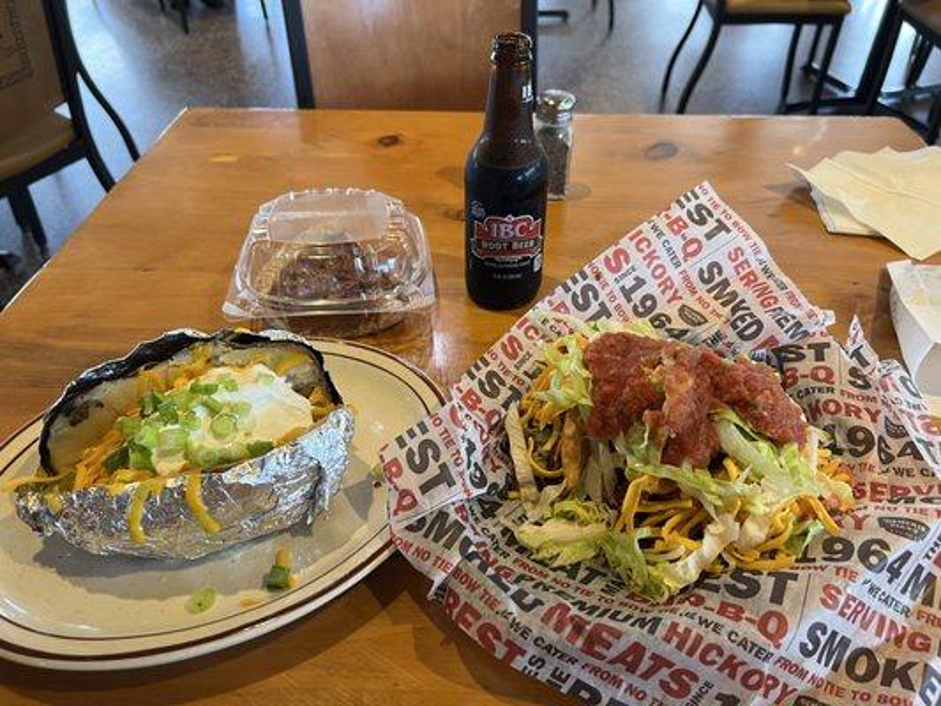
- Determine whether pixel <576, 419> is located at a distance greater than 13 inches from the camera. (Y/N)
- Y
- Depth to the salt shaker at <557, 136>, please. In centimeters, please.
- Maybe 93.7 centimeters.
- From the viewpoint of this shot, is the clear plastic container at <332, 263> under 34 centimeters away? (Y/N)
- N
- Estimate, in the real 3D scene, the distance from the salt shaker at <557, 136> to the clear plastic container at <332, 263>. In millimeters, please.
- I get 241 millimeters.
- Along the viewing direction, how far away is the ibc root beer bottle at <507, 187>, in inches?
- It's roughly 29.7 inches from the lens.
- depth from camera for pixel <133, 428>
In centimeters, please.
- It's roughly 63.1 centimeters from the lens.
